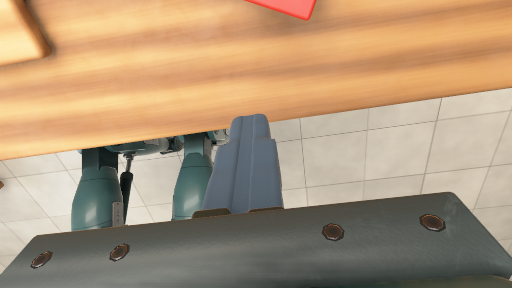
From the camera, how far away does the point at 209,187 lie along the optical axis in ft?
0.322

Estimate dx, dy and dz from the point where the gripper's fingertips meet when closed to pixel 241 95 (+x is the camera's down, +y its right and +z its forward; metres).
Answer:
(-0.057, -0.017, 0.200)

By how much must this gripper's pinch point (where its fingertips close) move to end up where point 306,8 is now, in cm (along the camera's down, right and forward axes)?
(-12.2, 5.1, 9.9)

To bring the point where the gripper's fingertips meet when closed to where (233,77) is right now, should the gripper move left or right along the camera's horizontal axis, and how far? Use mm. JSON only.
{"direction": "left", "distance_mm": 27}

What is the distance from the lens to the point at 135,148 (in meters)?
0.813

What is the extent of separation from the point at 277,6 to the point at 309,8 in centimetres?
3.1

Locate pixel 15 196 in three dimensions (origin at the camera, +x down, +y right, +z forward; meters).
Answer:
(0.291, -1.333, 1.452)

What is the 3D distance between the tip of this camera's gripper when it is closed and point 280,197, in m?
0.070

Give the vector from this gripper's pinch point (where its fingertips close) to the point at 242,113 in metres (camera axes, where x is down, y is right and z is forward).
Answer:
(-0.035, -0.017, 0.214)

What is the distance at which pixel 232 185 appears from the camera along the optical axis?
9.6 centimetres

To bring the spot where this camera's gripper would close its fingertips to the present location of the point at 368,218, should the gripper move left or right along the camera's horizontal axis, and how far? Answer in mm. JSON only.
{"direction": "right", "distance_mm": 28}

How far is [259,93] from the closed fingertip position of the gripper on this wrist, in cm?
20.7

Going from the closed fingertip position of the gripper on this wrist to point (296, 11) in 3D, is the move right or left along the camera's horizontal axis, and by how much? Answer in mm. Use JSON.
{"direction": "right", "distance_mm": 41}

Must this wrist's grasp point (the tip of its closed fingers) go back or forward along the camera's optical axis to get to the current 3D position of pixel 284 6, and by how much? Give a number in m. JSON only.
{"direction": "forward", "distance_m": 0.099}

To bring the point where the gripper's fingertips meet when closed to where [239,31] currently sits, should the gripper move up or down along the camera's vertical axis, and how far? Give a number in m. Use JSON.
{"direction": "up", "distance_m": 0.125}

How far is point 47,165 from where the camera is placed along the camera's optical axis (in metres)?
1.333

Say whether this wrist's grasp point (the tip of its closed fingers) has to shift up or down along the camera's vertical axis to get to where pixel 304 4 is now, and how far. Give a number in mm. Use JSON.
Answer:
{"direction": "up", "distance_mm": 125}

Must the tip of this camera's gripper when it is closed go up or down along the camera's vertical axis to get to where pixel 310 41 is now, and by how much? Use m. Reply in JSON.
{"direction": "up", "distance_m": 0.115}
